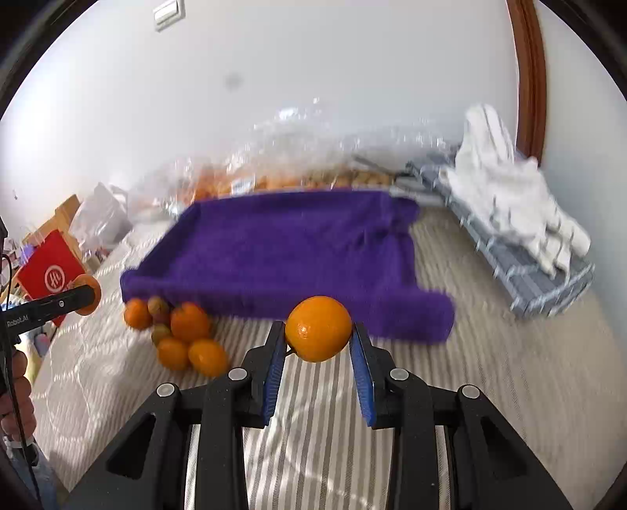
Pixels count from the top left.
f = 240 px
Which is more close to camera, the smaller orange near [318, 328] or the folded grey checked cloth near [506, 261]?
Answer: the smaller orange
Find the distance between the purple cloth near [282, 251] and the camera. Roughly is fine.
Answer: roughly 30 centimetres
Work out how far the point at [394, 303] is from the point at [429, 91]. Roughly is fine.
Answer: roughly 45 centimetres
